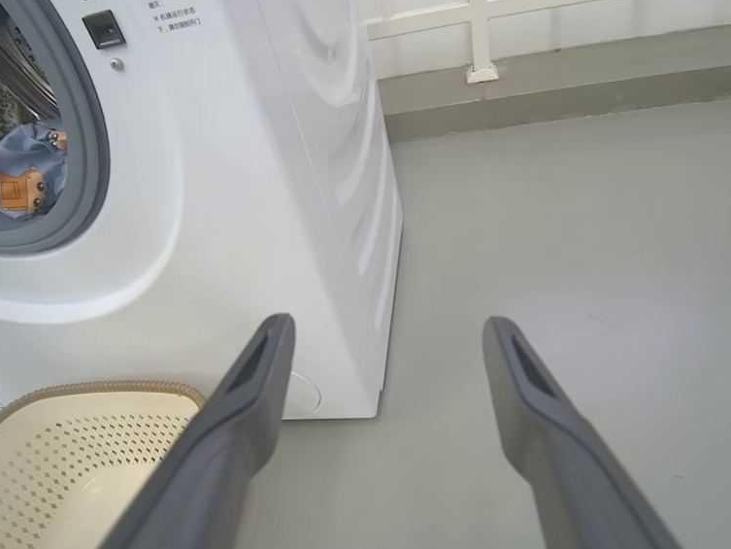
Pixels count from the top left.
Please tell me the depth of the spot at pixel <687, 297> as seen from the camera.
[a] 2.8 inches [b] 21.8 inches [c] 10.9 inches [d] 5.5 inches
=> [b]
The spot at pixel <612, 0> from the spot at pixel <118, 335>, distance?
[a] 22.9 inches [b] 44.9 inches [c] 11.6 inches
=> [b]
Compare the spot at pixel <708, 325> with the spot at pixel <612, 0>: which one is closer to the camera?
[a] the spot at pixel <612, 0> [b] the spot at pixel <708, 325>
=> [b]
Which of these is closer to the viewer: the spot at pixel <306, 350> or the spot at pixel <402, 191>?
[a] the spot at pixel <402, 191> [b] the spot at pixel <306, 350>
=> [b]
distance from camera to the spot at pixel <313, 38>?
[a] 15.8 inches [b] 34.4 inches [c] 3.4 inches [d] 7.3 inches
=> [a]
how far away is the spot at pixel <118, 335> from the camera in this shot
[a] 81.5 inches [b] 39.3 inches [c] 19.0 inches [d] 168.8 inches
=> [c]
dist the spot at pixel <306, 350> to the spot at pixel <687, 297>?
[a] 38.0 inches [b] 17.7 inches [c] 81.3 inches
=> [b]
